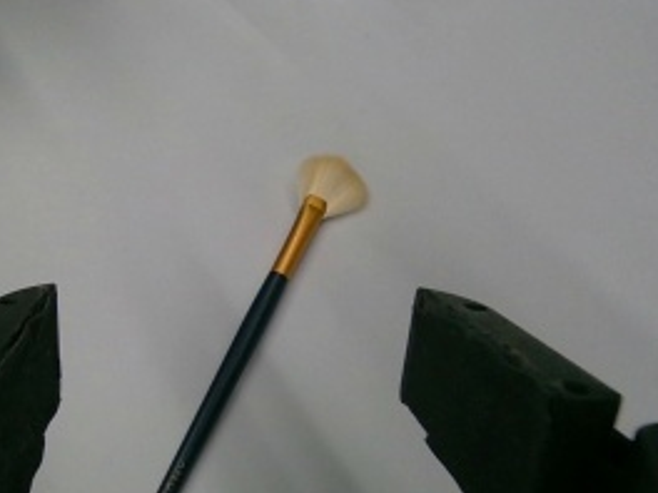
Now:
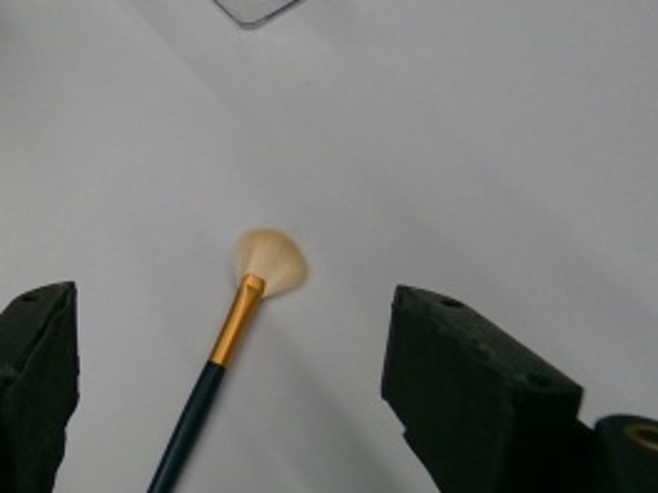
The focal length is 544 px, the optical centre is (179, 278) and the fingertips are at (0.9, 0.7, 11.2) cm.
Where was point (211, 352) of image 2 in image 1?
[273, 265]
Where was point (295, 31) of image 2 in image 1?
out of view
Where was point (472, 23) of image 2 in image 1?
out of view
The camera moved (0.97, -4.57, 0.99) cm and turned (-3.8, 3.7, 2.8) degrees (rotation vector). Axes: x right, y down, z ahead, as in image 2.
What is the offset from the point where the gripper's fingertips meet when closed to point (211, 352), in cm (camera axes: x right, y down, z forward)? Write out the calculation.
In image 1: (273, 265)
Lens distortion: small
Without the rotation = (273, 265) rotated by (3.8, -3.7, -2.8) degrees = (236, 225)
Shift in y = 225 − 352 = -127 px
Pixels from centre = 225 − 278 = -53 px
Depth = (focal length × move down − pixels from centre × move ahead) / shift = (544 × (-4.57) − (-53) × 0.99) / (-127) = (-2486.08 − (-52.47)) / (-127) = -2433.61 / (-127) = 19.2 cm
Right of the camera = (x − centre x) × depth / focal length = (211 − 179) × 19.2 / 544 = 1.1 cm
Down from the camera = (y − centre y) × depth / focal length = (352 − 278) × 19.2 / 544 = 2.6 cm
From the fingertips = (right, down, depth) − fingertips = (1.1, 2.6, 19.2) − (0.9, 0.7, 11.2) = (0.2, 1.9, 8.0) cm
Between the fingers? no
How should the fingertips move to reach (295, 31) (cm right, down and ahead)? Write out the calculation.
In image 1: out of view, so can't triangulate
Estimated depth ≈ 24.7 cm
Right of the camera = (x − centre x) × depth / focal length = (295 − 179) × 24.7 / 544 = 5.3 cm
Down from the camera = (y − centre y) × depth / focal length = (31 − 278) × 24.7 / 544 = -11.2 cm
From the fingertips = (right, down, depth) − fingertips = (5.3, -11.2, 24.7) − (0.9, 0.7, 11.2) = (4.4, -11.9, 13.5) cm
Between the fingers? no
